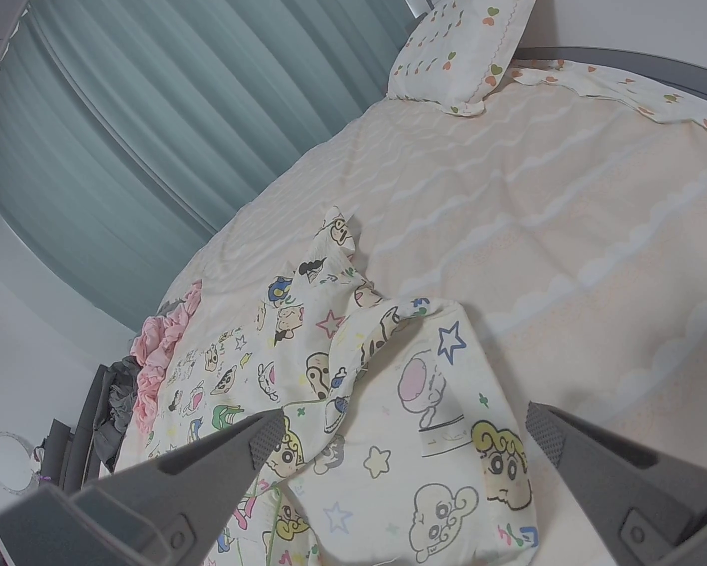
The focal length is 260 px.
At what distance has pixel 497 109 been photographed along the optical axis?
1.132 feet

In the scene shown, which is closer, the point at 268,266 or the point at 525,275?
the point at 525,275

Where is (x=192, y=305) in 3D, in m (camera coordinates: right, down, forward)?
(-0.464, 0.062, 0.695)

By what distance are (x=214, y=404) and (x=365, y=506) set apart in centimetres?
26.0

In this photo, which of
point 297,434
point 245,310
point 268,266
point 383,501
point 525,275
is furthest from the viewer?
point 268,266

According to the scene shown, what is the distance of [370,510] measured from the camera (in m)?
0.129

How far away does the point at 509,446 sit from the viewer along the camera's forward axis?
0.303ft

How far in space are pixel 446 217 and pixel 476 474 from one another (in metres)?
0.223

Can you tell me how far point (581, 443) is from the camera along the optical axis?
0.046 meters

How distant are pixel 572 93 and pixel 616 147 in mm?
190

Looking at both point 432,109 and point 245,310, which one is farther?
point 432,109

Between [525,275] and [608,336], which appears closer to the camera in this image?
[608,336]

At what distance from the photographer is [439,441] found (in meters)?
0.127

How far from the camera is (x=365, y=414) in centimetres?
17.5

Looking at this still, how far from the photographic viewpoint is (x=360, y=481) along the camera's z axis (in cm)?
14.6

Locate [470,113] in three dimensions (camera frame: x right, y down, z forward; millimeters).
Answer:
(202, -312, 386)

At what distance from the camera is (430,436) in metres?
0.133

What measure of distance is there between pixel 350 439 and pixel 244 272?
471 mm

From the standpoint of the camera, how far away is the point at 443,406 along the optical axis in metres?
0.137

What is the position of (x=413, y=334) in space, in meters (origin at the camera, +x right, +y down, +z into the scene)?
(0.043, 0.038, 0.183)

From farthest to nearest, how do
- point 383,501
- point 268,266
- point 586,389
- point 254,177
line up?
1. point 254,177
2. point 268,266
3. point 383,501
4. point 586,389

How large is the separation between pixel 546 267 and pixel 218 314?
54.8 centimetres

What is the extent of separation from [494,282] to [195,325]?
651 mm
